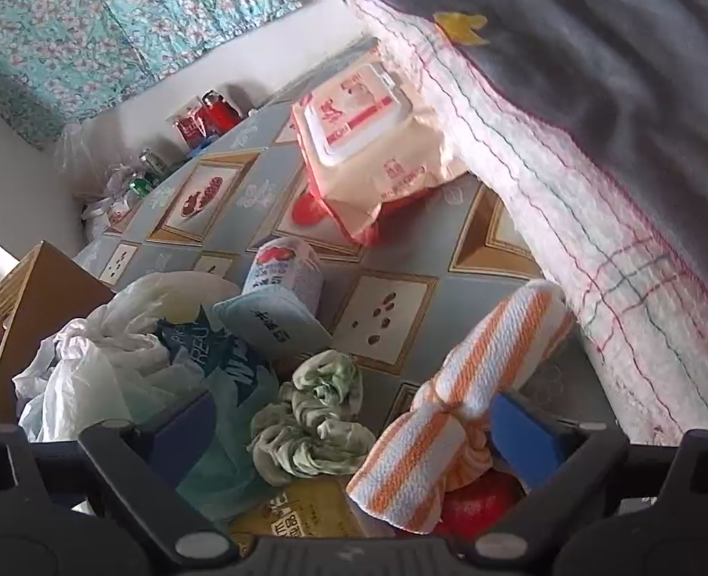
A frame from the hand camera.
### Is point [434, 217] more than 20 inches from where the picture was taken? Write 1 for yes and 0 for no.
0

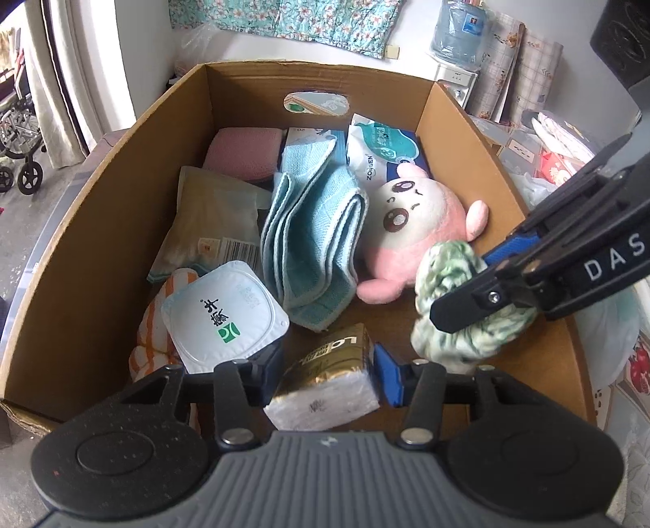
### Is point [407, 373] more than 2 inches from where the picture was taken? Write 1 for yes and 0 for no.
1

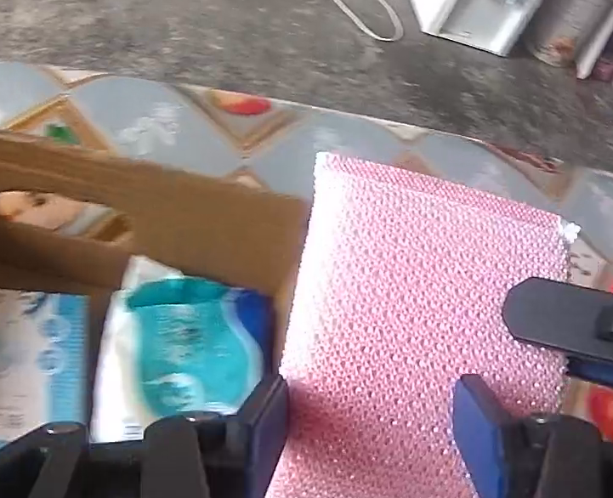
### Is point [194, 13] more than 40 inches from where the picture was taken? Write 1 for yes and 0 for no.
1

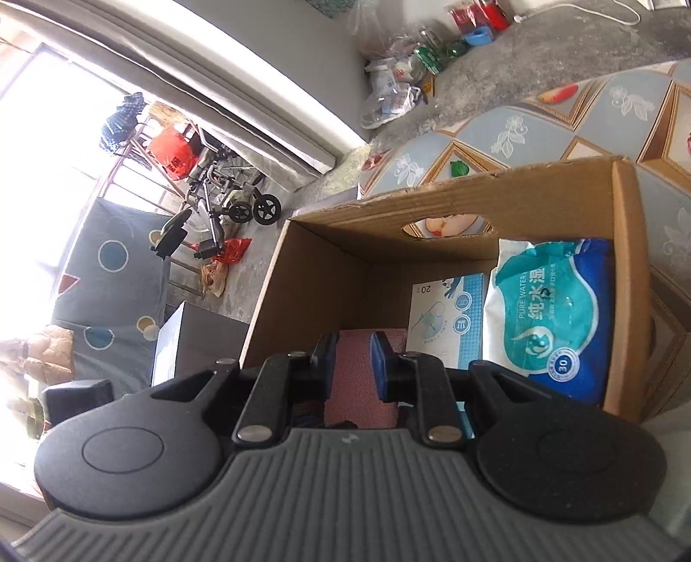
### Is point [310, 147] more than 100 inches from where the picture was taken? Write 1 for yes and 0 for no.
0

